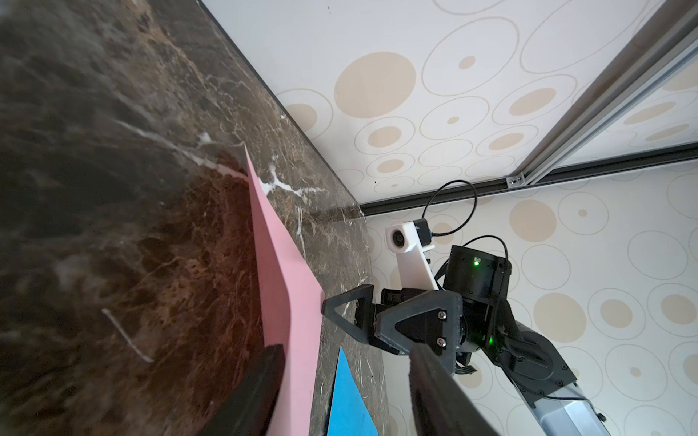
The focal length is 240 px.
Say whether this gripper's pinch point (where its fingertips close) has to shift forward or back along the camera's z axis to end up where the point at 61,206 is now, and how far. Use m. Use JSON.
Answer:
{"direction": "back", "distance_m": 0.017}

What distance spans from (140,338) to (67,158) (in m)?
0.065

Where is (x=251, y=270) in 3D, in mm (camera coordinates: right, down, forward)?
(-64, 33, 166)

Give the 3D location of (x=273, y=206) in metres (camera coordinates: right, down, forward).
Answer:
(-0.061, -0.009, 0.206)

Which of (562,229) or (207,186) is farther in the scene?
(562,229)

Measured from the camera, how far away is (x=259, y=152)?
197mm

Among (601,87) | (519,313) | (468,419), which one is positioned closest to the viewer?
(468,419)

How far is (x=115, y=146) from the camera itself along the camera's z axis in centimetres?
9.6

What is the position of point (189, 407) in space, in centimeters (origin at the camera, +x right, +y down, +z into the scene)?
(-7.0, 7.9, 10.9)

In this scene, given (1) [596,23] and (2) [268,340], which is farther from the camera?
(1) [596,23]

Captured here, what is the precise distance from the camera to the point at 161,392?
0.322 feet

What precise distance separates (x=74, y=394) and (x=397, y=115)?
0.388 m

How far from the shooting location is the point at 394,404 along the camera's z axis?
0.618 m

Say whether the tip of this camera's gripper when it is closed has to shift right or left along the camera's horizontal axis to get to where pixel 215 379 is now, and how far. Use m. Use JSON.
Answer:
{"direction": "left", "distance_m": 0.067}

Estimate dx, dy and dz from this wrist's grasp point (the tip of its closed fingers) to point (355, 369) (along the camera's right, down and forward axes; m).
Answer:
(0.014, 0.163, 0.272)

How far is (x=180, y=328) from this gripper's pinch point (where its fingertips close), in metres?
0.076

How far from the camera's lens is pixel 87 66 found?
0.091m

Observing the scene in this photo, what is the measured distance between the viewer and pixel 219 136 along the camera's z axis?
0.505ft

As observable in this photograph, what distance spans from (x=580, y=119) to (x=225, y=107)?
0.525 metres

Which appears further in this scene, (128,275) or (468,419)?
(128,275)

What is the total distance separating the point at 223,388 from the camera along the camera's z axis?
0.420ft

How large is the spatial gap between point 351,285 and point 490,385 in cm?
47.6

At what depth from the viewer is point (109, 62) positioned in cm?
9.8

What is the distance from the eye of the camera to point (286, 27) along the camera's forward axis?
224mm

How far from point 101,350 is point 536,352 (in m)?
0.346

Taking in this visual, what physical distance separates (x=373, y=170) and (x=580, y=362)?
618 mm

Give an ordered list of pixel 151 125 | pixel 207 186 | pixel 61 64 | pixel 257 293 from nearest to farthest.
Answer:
pixel 61 64 < pixel 151 125 < pixel 207 186 < pixel 257 293
